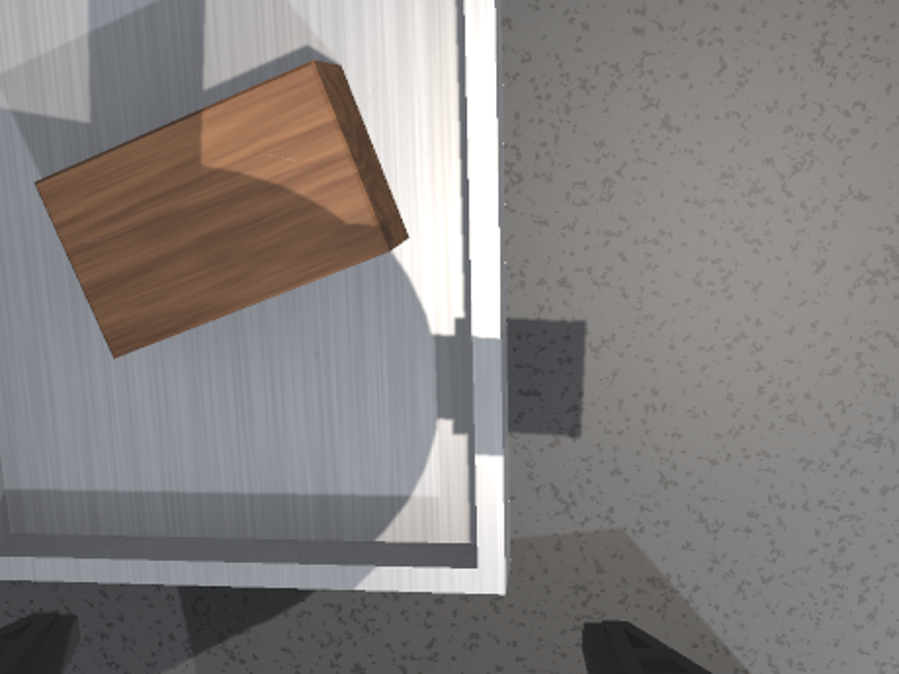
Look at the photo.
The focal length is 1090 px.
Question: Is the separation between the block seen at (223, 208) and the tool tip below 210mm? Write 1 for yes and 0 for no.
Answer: 1

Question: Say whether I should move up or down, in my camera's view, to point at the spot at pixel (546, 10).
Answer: up

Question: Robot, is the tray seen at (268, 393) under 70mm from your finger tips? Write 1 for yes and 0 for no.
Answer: 0

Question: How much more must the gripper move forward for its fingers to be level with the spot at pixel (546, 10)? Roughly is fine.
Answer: 133mm

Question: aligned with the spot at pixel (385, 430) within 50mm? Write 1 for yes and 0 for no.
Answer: 1

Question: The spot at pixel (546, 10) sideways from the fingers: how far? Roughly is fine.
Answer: 38mm to the right

